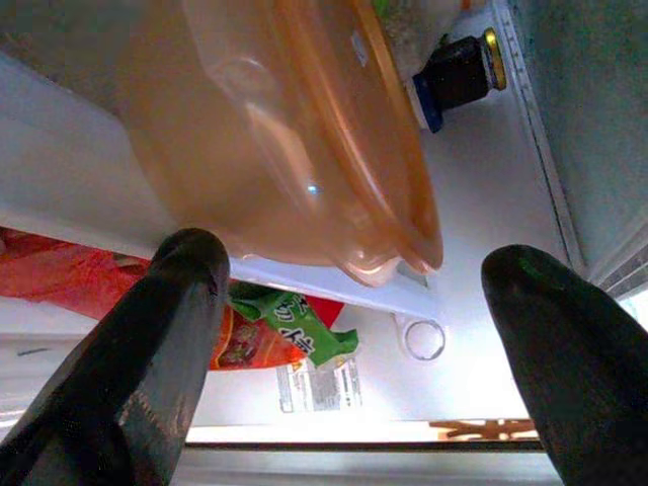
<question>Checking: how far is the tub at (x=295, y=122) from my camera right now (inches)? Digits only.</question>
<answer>3.2</answer>
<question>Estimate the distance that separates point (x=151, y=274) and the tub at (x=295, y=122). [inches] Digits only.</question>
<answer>1.6</answer>
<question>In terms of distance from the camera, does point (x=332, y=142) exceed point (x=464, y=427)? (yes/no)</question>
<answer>no</answer>
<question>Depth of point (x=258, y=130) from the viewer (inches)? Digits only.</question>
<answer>3.3</answer>
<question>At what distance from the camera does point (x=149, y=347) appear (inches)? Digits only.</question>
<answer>2.4</answer>
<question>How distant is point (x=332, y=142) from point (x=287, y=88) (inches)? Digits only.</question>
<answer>0.5</answer>
